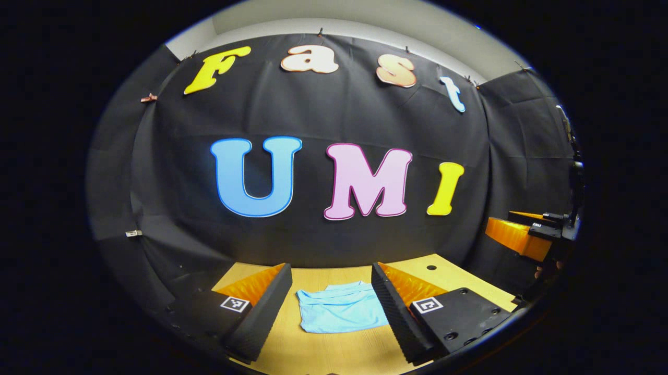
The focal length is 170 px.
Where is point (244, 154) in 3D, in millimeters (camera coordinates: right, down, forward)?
(-304, -140, 498)

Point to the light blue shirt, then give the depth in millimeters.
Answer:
[339,310], 407 millimeters

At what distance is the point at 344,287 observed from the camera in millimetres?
541

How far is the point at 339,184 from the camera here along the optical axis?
0.574 m

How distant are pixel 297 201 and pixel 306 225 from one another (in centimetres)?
11.2

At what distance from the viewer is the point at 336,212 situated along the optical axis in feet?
1.947

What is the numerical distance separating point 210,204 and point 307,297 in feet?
1.743

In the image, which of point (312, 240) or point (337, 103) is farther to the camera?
point (312, 240)

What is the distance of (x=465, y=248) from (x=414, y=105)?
953 millimetres

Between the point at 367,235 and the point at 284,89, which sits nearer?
the point at 284,89

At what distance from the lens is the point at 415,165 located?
0.621 metres

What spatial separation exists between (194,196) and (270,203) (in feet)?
1.093

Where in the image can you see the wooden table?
(334, 354)

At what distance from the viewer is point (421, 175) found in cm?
63.1

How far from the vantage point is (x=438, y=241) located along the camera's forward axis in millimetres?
713

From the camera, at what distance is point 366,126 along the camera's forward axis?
560mm

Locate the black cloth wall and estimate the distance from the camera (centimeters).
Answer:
(334, 114), 53.4 centimeters

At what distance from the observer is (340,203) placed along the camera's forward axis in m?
0.588

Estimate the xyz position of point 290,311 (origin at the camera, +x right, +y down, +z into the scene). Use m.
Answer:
(-0.139, 0.442, 0.386)

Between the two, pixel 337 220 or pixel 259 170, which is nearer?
pixel 259 170
